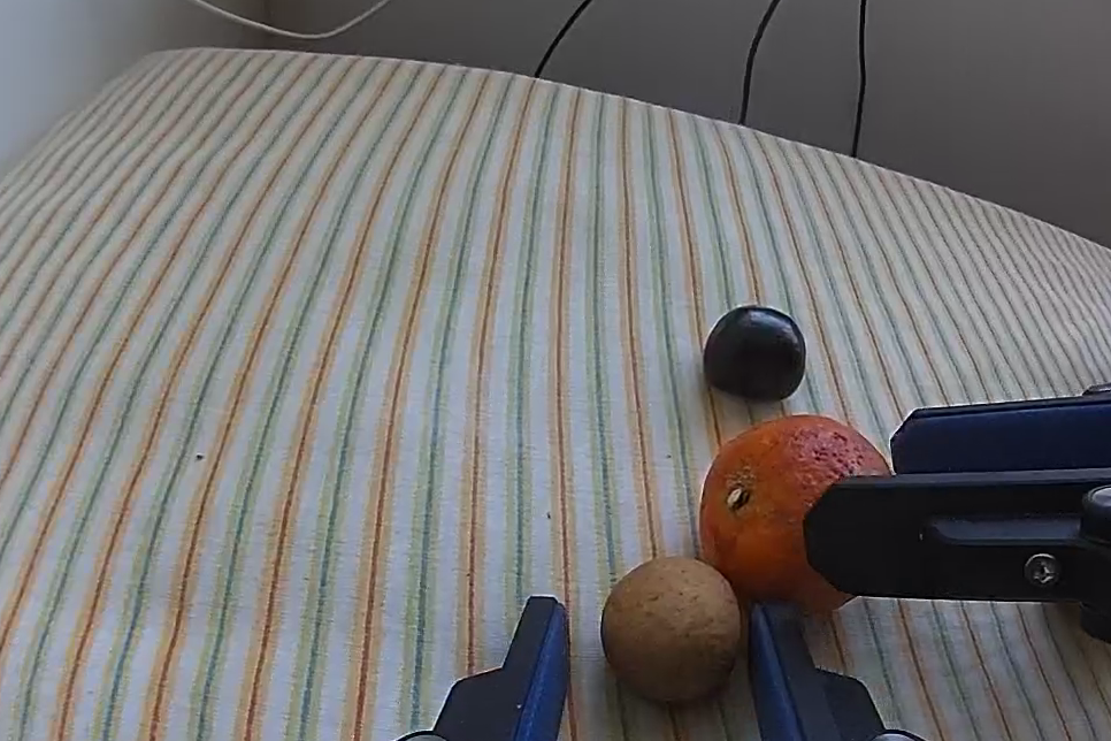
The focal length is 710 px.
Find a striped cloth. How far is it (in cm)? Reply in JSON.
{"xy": [237, 386], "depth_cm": 13.4}
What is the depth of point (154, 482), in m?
0.114
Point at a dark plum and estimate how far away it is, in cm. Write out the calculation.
Position in the image: (755, 351)
Edges: (703, 353), (806, 353)
Size in the image = 806 - 703 = 103 px
True size ~ 2.5 cm
Depth = focal length * true size / size in the image = 710 * 2.5 / 103 = 17.2 cm
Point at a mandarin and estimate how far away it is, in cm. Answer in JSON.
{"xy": [786, 509], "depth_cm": 11.7}
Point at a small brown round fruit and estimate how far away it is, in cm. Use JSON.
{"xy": [671, 629], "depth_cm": 10.8}
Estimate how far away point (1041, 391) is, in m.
0.212
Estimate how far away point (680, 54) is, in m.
0.377
